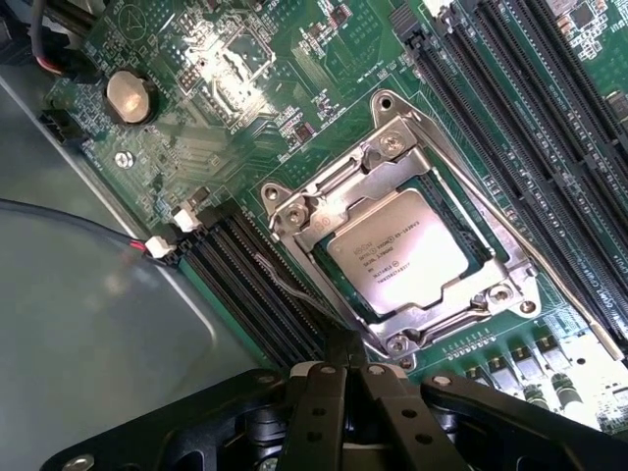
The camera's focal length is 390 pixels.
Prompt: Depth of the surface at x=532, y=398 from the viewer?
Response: Looks like 16 cm.

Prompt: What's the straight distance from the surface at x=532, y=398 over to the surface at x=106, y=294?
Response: 18 cm or so.

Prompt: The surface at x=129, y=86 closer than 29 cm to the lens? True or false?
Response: True.

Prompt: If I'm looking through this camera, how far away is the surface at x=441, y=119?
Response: Around 13 cm.

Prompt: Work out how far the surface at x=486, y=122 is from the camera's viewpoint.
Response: Maybe 13 cm.

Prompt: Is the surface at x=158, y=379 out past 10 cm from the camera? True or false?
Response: True.

